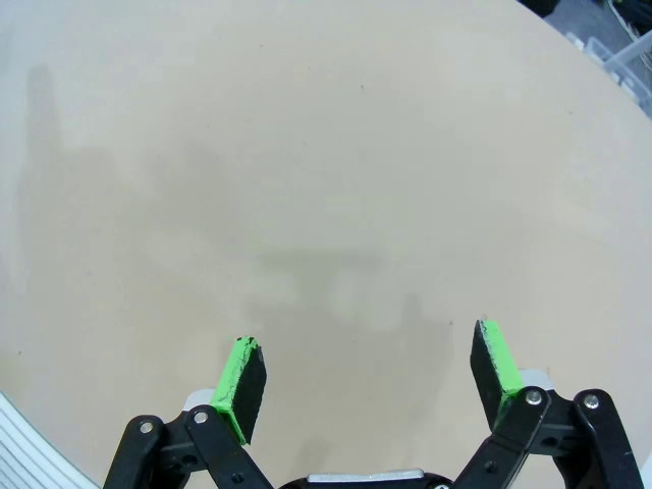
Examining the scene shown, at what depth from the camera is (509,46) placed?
0.946ft

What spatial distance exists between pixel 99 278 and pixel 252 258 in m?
0.118

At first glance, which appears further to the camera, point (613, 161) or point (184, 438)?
point (613, 161)

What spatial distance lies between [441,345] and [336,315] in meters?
0.082

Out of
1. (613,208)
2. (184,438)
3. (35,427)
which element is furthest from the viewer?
(613,208)

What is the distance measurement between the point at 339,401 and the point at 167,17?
1.134 ft

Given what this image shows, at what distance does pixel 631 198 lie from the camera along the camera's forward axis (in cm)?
29.1

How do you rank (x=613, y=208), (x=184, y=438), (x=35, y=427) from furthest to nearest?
(x=613, y=208) > (x=35, y=427) > (x=184, y=438)

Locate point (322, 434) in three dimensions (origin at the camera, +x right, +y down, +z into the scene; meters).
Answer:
(-0.003, 0.131, 0.243)

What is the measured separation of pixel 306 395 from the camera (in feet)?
0.800

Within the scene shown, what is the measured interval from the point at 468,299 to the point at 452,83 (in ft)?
0.584

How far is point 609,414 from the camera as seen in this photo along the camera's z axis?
0.239ft

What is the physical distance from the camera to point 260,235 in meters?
0.250

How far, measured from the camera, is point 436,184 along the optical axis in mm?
267

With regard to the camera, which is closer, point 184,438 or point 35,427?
point 184,438

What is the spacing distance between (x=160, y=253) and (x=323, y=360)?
13.6 centimetres

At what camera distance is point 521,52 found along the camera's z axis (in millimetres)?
289

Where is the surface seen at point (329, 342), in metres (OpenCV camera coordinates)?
(0.002, 0.063, 0.249)

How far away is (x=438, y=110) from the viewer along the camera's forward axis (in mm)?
273

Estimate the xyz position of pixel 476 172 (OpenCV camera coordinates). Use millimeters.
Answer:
(118, -62, 271)

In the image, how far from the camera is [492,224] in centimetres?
26.9

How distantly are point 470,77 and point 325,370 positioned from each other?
266 mm

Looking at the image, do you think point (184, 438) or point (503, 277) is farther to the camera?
point (503, 277)
